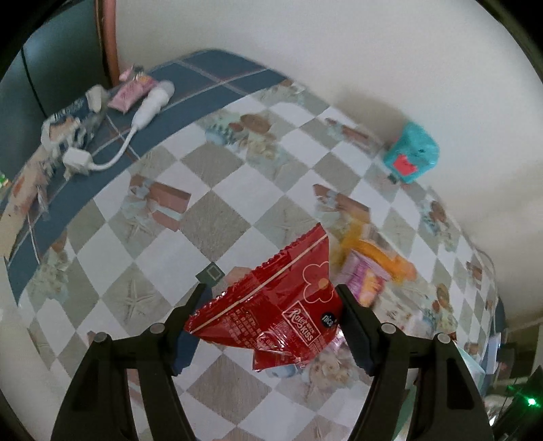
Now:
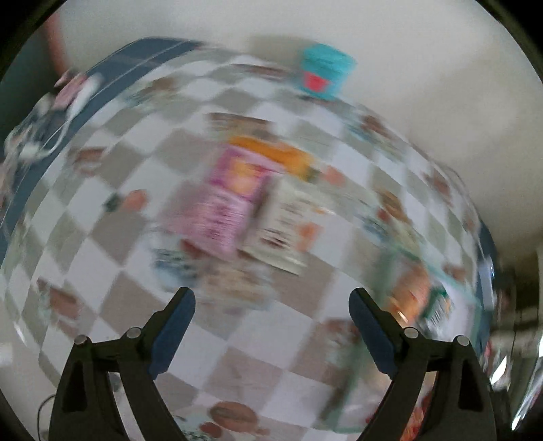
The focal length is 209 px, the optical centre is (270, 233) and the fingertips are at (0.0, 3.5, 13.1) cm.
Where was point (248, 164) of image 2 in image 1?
[373, 277]
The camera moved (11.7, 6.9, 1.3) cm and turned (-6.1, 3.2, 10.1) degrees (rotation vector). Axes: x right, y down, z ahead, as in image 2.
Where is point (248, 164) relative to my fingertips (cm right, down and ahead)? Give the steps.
Match in image 1: (373, 277)
Lens distortion: too large to triangulate
Depth ≈ 18.3 cm
Right of the camera ≈ -2.0 cm
Down from the camera ≈ -6.3 cm
From the fingertips = (right, down, depth) - fingertips = (-2.0, -6.3, 18.3) - (0.0, 3.5, 13.1) = (-2.0, -9.8, 5.2) cm
If I closed now, would that point be between the fingertips? no
